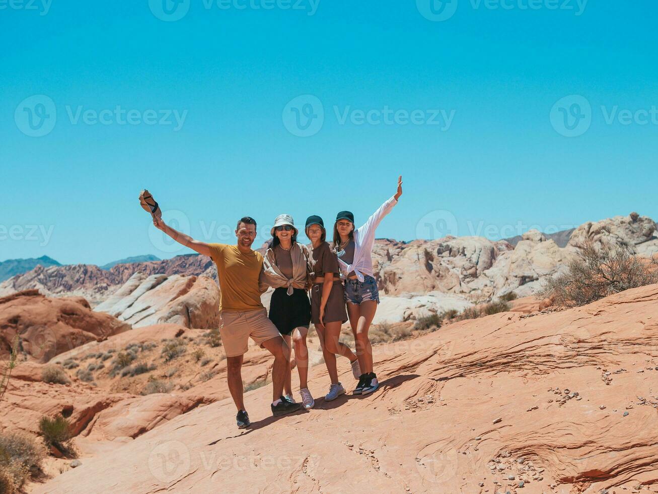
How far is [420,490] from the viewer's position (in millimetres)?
3629

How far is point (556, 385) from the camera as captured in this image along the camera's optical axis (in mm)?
4471

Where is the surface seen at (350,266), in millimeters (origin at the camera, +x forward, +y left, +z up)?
(5899, -254, -232)

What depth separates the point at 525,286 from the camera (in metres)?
28.6

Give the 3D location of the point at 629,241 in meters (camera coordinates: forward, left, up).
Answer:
(29.75, -18.24, 0.34)

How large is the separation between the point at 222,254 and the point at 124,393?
826 cm

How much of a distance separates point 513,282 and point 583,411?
1127 inches

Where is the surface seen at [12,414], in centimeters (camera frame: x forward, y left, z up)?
(992, 627, -331)

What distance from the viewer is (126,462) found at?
597 centimetres

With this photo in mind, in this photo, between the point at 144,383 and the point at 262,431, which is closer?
the point at 262,431

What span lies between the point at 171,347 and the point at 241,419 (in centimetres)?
1389

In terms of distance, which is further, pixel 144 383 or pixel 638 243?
pixel 638 243

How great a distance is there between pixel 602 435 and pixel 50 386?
39.5ft

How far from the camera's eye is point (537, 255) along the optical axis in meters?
31.9

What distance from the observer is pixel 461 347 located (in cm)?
613

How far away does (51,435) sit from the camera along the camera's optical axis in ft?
29.8

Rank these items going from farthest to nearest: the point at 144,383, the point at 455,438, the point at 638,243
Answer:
the point at 638,243 → the point at 144,383 → the point at 455,438

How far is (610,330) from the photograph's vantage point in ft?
15.7

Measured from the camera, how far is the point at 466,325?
8.06 m

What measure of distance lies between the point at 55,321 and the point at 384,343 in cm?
1582

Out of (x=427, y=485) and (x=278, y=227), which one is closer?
(x=427, y=485)

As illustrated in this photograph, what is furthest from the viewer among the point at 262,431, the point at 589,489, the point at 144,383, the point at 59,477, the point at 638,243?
the point at 638,243

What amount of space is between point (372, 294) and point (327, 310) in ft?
1.95
